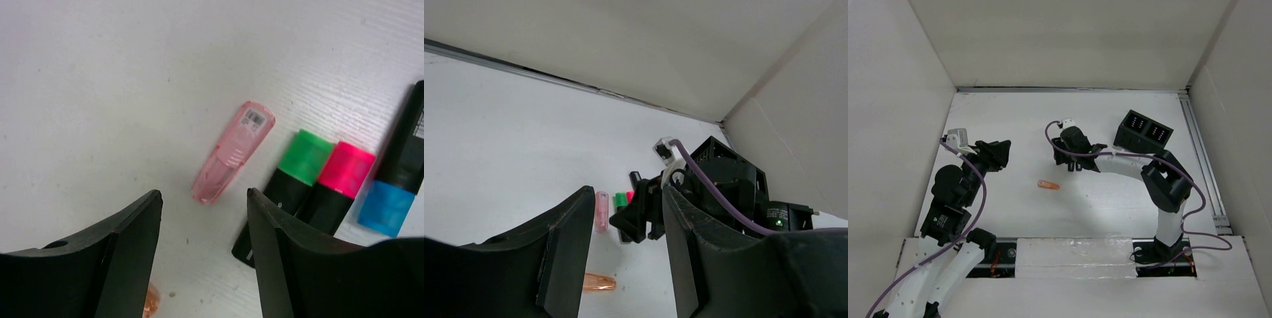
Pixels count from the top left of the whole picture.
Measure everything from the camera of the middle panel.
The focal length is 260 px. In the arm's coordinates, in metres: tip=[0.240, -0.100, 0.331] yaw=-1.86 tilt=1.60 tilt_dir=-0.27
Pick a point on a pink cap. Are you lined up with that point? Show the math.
Pink cap: pixel (602, 210)
Going straight down, the gripper lands at: (524, 306)
Gap right in the image: about 0.098 m
Gap up in the image: about 0.182 m
Image right, in the arm's axes = (cos(yaw), sin(yaw)) = (cos(-1.86), sin(-1.86)) = (-0.285, -0.958)
Image up, in the arm's axes = (-sin(yaw), cos(yaw)) = (0.958, -0.285)
Move = gap right * image right + gap up * image up = 0.098 * (-0.285, -0.958) + 0.182 * (0.958, -0.285) = (0.146, -0.146) m
Goal = tip + move = (0.240, -0.100) + (0.146, -0.146) = (0.386, -0.246) m
Length of the move = sqrt(0.146^2 + (-0.146)^2) = 0.206 m
Lined up (within 0.02 m)? 0.206 >= 0.02, so no
